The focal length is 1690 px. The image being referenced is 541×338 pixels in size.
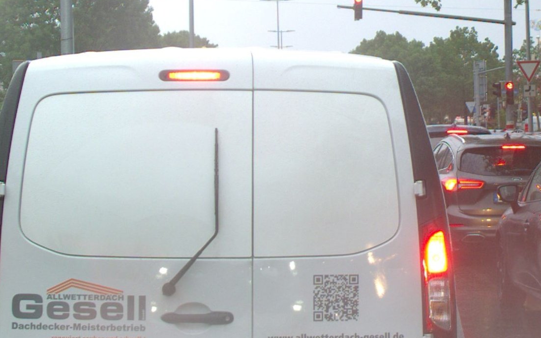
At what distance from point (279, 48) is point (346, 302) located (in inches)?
33.7

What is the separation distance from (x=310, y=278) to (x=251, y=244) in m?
0.22

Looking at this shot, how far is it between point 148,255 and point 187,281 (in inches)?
6.0

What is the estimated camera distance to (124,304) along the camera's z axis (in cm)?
551

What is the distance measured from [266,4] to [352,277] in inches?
36.4

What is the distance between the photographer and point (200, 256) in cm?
550

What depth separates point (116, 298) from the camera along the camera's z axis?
5520 mm

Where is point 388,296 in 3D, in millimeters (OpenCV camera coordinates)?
(384, 414, 5500)

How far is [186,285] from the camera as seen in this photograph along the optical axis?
551 centimetres

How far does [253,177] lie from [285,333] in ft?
1.70

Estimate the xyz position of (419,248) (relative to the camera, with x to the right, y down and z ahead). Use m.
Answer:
(0.49, 0.26, 5.54)

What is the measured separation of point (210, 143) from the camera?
5.53m

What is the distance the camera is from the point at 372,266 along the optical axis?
5513 millimetres

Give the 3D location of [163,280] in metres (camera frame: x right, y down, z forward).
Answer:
(-0.35, 0.36, 5.51)

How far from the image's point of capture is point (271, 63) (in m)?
5.62

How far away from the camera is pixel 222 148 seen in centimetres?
552

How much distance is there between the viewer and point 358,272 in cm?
551

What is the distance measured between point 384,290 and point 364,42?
0.81 metres
